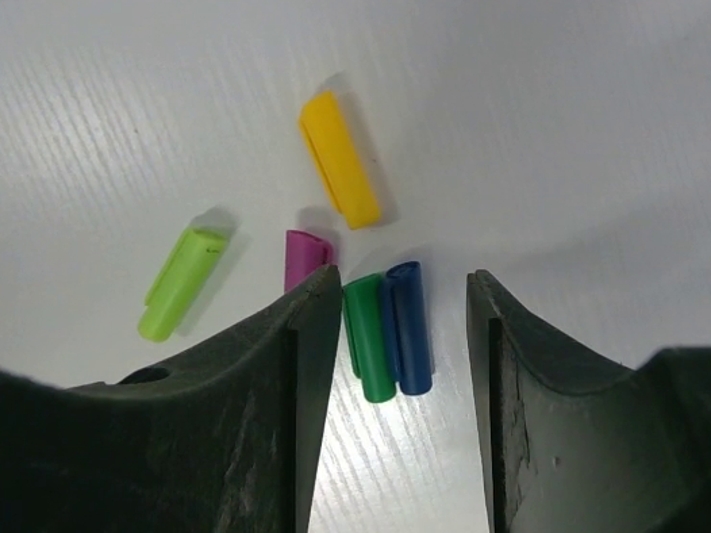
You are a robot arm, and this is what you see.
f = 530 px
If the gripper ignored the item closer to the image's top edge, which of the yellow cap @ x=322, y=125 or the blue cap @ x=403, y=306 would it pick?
the blue cap

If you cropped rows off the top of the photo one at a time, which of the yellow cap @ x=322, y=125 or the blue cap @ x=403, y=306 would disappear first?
the yellow cap

